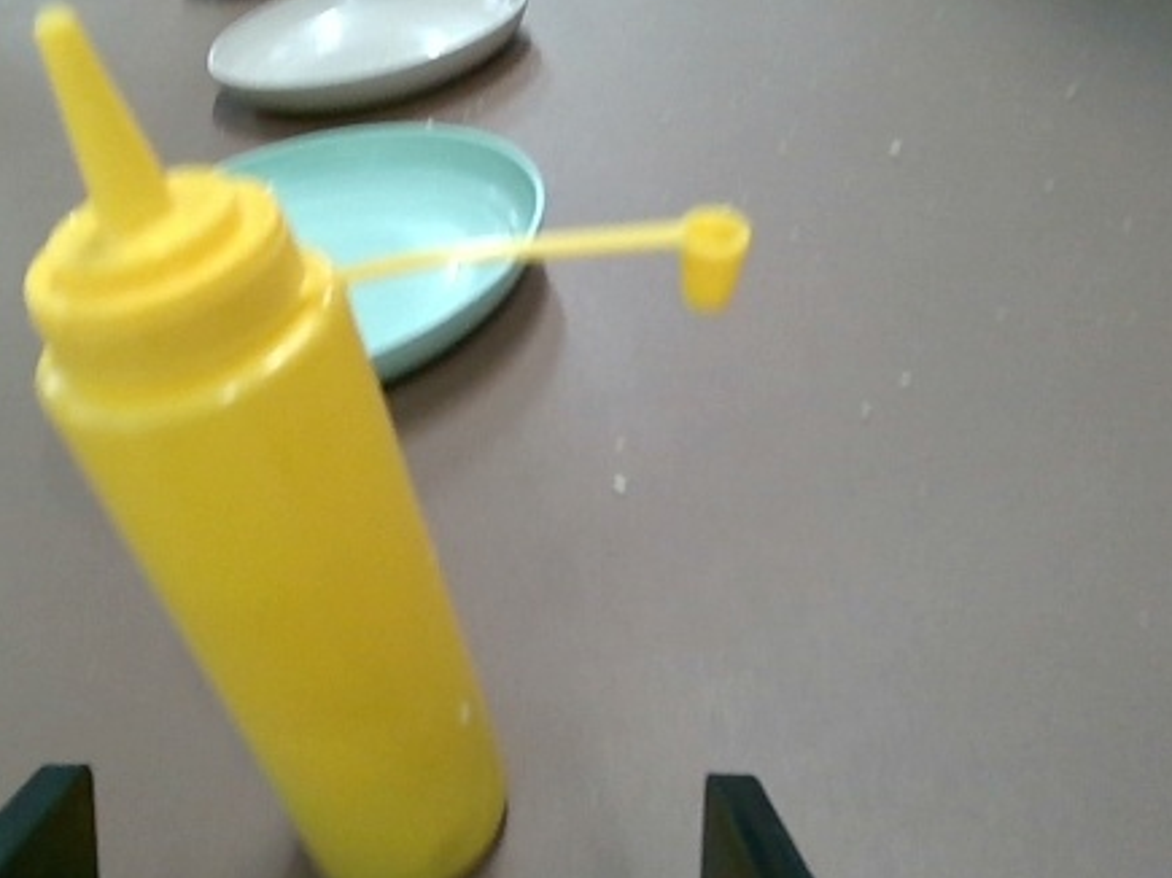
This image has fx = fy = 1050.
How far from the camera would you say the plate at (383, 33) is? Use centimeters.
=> 64.7cm, roughly.
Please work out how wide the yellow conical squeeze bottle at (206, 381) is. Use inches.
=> Roughly 1.8in.
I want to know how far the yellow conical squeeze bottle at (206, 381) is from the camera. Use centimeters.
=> It's roughly 13.9cm from the lens.
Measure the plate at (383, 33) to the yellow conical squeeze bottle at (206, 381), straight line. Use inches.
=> ~22.0in
